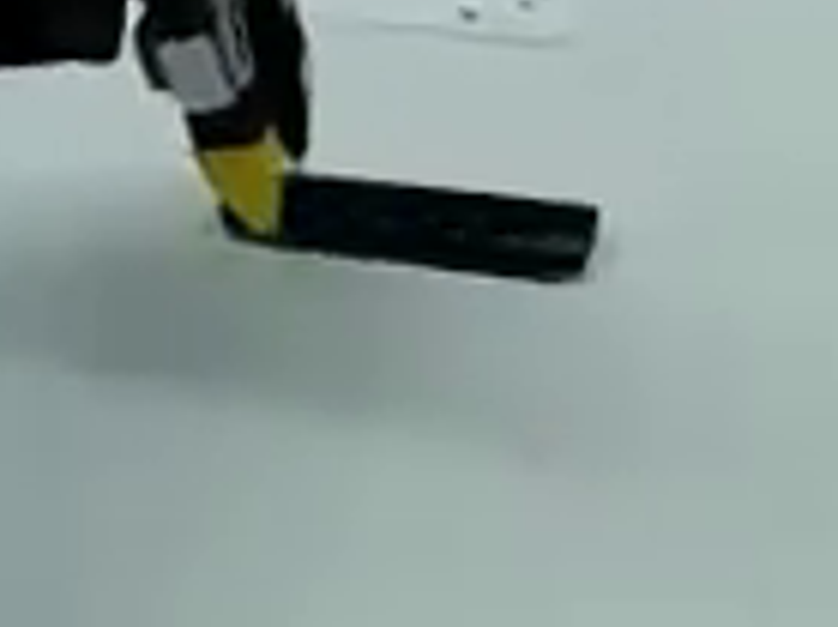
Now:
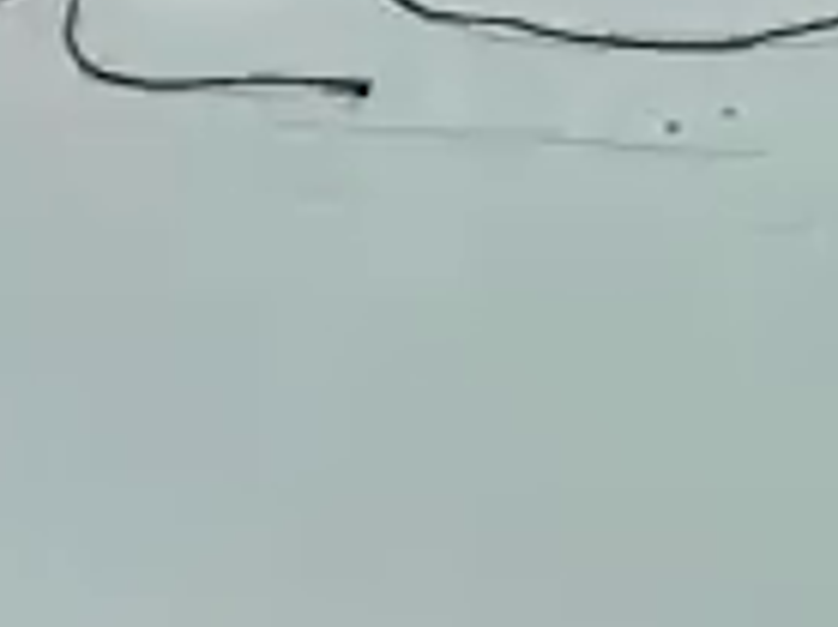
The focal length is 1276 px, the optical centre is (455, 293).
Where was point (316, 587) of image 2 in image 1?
[116, 452]
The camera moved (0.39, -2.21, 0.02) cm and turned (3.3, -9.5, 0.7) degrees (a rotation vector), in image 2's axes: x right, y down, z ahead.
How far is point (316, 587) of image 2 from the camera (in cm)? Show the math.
Same point in image 1: (116, 452)
Lens distortion: too large to triangulate
Depth by eye ≈ 42.9 cm
